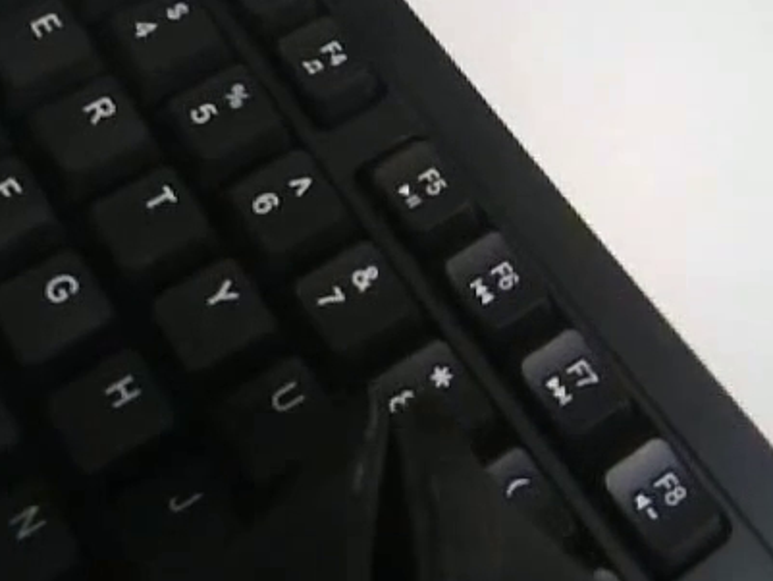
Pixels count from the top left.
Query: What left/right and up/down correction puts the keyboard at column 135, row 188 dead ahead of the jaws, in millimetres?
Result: Left 38 millimetres / up 32 millimetres
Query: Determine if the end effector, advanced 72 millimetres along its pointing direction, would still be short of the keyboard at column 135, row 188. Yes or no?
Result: No
